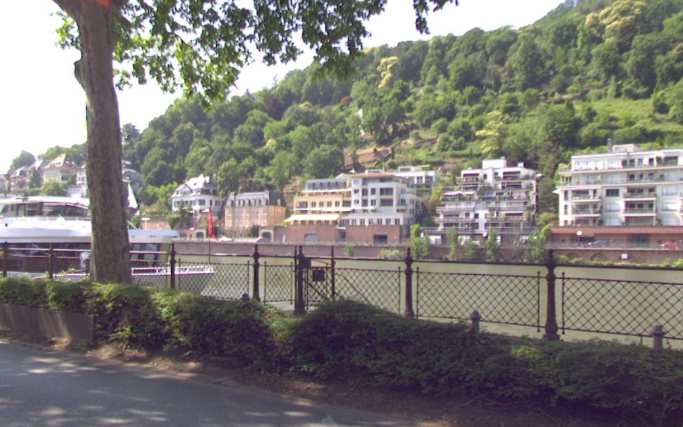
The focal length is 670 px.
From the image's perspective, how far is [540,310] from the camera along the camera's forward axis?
32.4 ft

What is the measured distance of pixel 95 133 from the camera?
11855 mm

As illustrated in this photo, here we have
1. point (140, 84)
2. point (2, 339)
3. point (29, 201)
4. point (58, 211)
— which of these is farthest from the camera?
point (58, 211)

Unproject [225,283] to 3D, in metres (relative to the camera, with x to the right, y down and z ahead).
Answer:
(-2.38, 1.39, 13.49)

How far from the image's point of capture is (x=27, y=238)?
35.4 meters

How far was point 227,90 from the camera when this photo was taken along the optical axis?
22.2m

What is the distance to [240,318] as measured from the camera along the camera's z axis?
747cm

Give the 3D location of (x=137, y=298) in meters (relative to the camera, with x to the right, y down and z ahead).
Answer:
(-2.71, 1.10, 8.67)

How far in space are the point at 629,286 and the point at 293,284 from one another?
6520mm

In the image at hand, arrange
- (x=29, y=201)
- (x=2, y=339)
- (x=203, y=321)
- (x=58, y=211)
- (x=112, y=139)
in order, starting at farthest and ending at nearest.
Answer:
1. (x=58, y=211)
2. (x=29, y=201)
3. (x=112, y=139)
4. (x=2, y=339)
5. (x=203, y=321)

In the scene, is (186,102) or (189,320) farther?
(186,102)

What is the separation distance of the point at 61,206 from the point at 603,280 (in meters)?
37.1

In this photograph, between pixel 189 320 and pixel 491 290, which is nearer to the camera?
pixel 189 320

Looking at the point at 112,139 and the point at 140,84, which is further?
the point at 140,84

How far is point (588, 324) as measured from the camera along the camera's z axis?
963 centimetres

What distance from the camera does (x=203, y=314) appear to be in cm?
787

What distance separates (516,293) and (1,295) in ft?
27.5

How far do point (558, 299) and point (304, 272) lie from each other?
4.57 meters

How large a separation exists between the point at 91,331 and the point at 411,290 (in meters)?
5.02

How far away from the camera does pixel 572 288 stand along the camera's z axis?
964cm

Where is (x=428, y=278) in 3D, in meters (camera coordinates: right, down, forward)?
(1.37, 1.02, 11.01)

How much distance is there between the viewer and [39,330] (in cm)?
1010

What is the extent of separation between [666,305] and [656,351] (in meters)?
0.62
